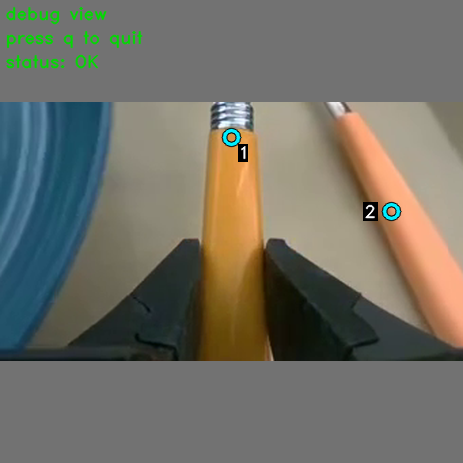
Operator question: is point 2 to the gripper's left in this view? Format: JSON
{"value": false}
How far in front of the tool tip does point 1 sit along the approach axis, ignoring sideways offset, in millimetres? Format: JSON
{"value_mm": 14}
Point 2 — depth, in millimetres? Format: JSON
{"value_mm": 161}
